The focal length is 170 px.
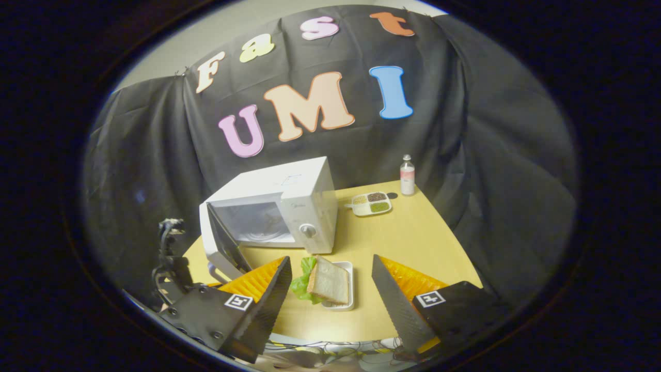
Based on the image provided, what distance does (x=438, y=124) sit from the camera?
619 millimetres

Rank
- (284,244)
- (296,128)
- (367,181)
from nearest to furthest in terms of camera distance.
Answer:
(284,244)
(296,128)
(367,181)

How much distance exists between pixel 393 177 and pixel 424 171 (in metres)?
0.18

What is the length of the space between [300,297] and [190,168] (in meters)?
1.21

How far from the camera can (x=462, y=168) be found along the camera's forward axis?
0.69 m

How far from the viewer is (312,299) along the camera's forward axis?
0.25 meters

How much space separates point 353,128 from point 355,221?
0.45 meters

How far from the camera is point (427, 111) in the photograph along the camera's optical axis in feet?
1.92

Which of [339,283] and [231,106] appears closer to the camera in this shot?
[339,283]

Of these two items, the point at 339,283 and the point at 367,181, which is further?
the point at 367,181

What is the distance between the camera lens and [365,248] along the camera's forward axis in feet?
1.52

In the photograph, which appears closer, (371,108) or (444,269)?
(444,269)

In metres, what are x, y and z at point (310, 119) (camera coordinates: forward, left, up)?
(0.675, 0.093, 0.360)

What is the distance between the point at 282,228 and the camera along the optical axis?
22.51 inches

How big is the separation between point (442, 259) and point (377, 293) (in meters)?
0.20

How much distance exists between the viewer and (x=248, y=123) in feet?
2.30

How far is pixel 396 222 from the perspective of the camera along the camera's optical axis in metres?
0.54

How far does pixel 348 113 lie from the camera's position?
25.62 inches

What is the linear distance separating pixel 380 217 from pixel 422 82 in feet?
2.38

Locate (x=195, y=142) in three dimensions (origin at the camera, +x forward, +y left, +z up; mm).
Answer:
(772, 901, 364)

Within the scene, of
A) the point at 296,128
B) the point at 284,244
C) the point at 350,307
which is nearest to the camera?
the point at 350,307

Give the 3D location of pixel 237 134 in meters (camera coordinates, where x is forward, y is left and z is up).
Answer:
(0.738, 0.503, 0.341)

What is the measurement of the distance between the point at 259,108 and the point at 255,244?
69.4 cm
